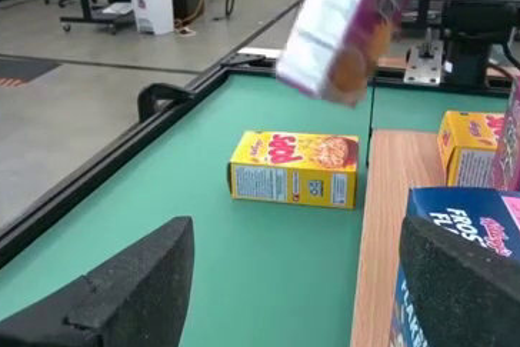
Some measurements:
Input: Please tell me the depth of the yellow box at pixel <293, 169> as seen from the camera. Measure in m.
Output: Roughly 0.429m from the viewpoint.
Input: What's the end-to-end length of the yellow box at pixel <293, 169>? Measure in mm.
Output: Roughly 120mm at its longest.
